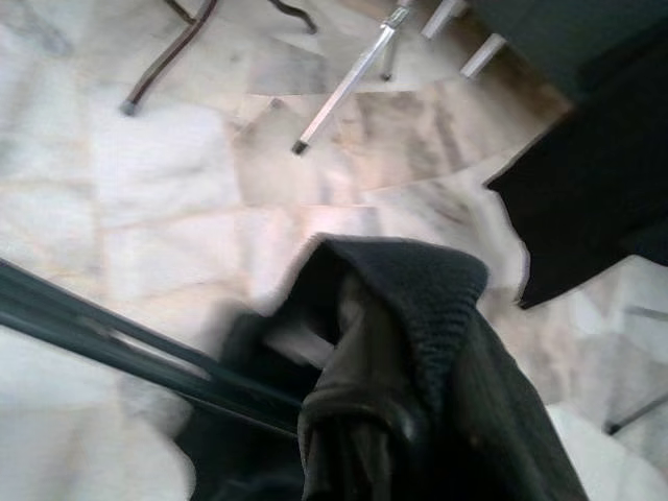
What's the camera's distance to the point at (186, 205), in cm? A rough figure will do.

87 centimeters

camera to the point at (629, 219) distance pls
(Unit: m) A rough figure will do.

0.79 meters

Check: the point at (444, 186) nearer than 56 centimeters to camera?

no

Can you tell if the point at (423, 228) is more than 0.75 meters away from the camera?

yes

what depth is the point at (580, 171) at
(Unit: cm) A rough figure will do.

86 centimeters

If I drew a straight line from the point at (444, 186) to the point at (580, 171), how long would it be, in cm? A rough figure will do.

37 centimeters

